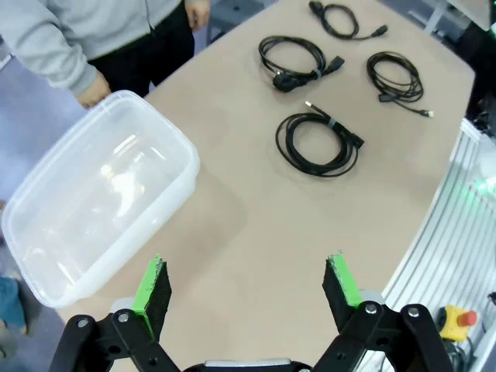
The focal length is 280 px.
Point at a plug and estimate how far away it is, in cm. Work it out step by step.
Position in the image: (284, 83)
Edges: (273, 77), (294, 88)
Span in pixels = sqrt((294 - 273)^2 + (88 - 77)^2) = 24 px
True span ≈ 4.7 cm
Depth = focal length * true span / span in pixels = 280 * 4.7 / 24 = 54.8 cm
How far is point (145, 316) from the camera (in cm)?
9.8
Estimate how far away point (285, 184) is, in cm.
49.2
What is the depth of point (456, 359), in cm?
47.1
